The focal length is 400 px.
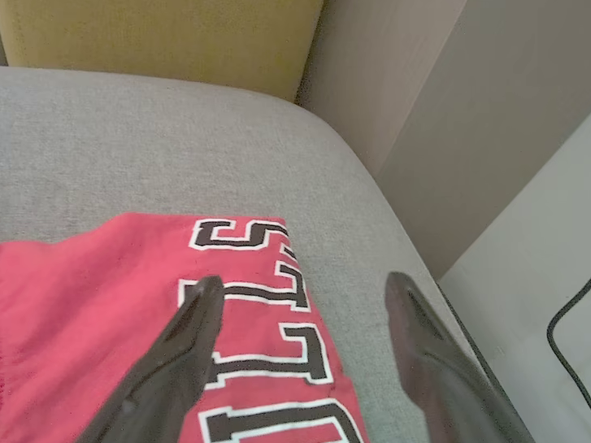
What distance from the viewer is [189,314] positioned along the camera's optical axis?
9.0 cm

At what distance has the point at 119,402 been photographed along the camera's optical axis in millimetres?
66

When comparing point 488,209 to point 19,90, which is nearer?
point 19,90

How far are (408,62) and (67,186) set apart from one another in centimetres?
28.3

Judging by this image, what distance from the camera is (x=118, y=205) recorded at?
21.7 centimetres

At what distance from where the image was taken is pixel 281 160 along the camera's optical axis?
30.3cm

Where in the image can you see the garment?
(22,353)

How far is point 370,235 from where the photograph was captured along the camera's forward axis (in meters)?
0.277

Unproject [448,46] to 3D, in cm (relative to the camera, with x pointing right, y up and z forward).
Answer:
(11.8, 13.5, 31.8)

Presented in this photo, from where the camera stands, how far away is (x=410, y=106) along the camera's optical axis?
354 mm

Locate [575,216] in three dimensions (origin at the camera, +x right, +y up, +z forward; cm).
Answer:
(32.7, 0.6, 46.2)

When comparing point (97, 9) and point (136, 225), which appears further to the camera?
point (97, 9)

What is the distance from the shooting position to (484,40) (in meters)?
0.320

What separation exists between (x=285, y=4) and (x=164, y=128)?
198mm

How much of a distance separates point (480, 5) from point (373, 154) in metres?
0.149

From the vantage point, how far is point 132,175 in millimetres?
237

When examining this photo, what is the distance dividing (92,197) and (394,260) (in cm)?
18.9
